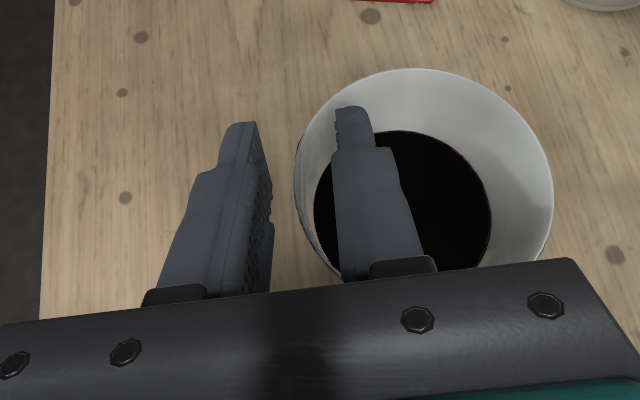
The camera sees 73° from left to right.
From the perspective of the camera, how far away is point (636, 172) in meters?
0.271

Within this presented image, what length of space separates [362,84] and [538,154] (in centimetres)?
7.3

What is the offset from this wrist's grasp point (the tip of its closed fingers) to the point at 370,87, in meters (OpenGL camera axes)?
(0.027, 0.028, -0.025)

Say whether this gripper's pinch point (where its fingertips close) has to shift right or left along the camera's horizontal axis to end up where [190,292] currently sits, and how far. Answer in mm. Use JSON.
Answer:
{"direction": "left", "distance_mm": 19}

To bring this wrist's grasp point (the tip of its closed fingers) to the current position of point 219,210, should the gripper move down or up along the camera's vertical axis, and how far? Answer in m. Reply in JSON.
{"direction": "down", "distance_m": 0.021}

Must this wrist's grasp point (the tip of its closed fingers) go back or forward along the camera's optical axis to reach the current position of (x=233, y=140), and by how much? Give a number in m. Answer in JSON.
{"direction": "back", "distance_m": 0.019}

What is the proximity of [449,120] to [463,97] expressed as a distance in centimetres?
1.7

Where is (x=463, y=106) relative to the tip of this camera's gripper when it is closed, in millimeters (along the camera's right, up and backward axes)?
(68, 22, -31)

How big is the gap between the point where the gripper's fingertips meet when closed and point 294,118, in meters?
0.136

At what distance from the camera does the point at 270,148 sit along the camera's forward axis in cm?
27.7

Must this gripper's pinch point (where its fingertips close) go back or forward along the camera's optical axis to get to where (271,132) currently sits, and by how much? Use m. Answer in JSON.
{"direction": "forward", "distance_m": 0.128}

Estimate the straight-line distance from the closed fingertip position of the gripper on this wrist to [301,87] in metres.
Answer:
0.150

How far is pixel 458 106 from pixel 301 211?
85 mm

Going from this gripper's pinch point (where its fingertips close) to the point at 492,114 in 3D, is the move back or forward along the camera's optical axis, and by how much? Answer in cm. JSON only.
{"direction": "forward", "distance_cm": 2.4}

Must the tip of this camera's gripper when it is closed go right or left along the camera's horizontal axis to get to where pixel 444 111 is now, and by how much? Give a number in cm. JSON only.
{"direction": "right", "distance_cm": 6.2}

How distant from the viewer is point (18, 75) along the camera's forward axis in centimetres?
133.3

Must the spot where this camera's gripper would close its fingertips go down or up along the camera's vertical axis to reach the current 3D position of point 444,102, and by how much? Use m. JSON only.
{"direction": "up", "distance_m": 0.024}

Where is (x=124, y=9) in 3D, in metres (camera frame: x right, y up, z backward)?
(-0.141, 0.138, -0.310)

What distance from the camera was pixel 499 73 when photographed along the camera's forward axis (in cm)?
29.3

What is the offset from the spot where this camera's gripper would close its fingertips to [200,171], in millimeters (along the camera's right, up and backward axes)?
(-69, 0, -120)
